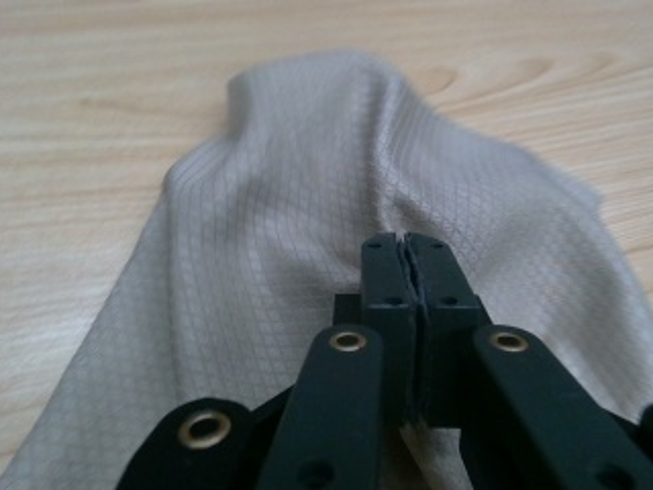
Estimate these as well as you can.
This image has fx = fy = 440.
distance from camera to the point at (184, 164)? 133 millimetres
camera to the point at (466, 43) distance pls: 194 millimetres
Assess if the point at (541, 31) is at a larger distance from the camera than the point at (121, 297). yes
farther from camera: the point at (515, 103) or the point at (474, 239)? the point at (515, 103)
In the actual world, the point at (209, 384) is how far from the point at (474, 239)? 75 millimetres
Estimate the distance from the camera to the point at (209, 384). 92 millimetres
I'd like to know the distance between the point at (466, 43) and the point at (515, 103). 39 millimetres
